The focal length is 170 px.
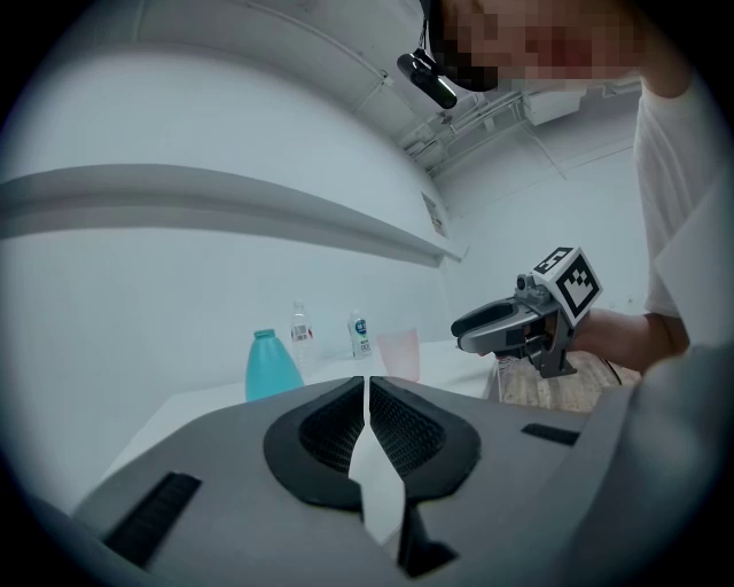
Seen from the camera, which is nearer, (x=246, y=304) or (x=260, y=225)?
(x=246, y=304)

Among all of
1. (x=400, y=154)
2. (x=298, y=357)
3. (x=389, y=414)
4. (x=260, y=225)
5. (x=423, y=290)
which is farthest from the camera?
(x=400, y=154)

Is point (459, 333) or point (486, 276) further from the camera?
point (486, 276)

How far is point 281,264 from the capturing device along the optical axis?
0.715m

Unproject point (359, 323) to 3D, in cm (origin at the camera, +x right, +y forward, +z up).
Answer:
(-3.0, 60.4, -10.8)

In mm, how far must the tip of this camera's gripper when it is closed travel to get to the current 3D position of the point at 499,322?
163

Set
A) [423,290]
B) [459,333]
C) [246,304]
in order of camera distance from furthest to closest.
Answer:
[423,290] > [246,304] > [459,333]

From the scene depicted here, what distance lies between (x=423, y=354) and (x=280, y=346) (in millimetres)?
404

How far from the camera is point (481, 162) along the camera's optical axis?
2.024 metres

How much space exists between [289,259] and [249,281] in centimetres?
20.8

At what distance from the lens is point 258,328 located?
587 mm

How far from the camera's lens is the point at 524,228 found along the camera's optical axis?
1.716m

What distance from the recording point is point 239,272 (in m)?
0.581

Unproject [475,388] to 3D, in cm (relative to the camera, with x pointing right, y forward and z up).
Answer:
(16.0, 21.5, -14.1)

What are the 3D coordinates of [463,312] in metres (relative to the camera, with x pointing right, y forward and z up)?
(1.245, 2.081, -0.247)

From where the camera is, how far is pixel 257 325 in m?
0.589

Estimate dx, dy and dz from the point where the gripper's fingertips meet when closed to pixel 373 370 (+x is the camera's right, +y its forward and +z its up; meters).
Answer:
(0.005, 0.316, -0.148)

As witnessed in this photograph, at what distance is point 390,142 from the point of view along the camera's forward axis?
1.743 metres

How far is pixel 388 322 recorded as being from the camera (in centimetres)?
110.4

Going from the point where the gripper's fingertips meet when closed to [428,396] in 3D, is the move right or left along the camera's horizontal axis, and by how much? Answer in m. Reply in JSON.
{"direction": "right", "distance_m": 0.024}

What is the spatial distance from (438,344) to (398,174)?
1.682 metres

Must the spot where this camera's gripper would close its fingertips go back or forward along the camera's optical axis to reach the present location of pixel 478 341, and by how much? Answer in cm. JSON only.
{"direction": "forward", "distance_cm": 6.3}

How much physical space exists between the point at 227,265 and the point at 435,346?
0.808 metres

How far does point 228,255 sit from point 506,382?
2.303 m

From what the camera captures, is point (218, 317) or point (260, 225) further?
point (260, 225)

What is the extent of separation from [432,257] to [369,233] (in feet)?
3.463

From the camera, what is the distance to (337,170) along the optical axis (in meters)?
0.900
